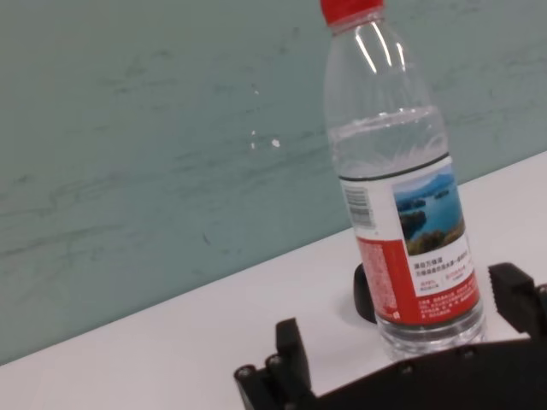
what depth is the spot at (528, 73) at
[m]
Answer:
0.675
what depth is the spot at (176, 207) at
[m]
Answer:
0.538
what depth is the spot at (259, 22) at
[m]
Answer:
0.541
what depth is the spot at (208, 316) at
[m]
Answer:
0.479
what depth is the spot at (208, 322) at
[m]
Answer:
0.465
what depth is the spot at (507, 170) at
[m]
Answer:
0.672
